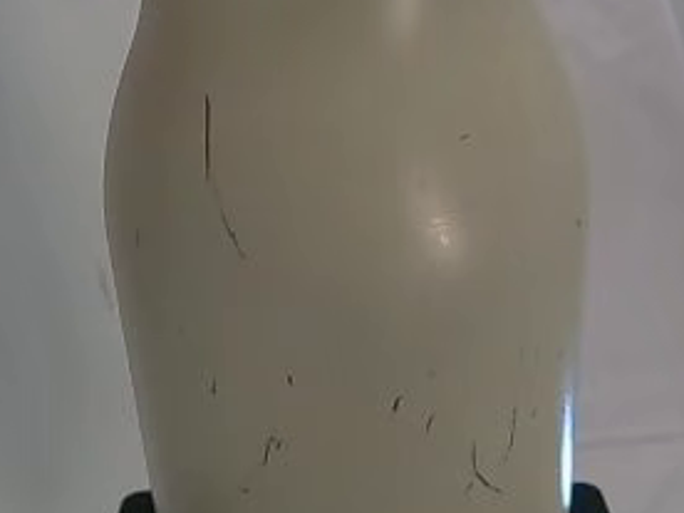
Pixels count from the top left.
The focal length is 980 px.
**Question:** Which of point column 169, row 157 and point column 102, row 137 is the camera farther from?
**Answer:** point column 102, row 137

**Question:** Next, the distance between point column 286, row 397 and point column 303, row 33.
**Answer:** Just about 0.047 m.

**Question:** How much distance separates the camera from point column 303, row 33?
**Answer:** 0.108 m from the camera.

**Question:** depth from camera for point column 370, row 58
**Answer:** Point column 370, row 58 sits about 0.109 m away.

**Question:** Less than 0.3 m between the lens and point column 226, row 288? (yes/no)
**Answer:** Yes.

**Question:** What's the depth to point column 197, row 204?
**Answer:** Somewhere near 0.118 m.

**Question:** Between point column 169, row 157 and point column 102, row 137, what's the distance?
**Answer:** Close to 0.334 m.

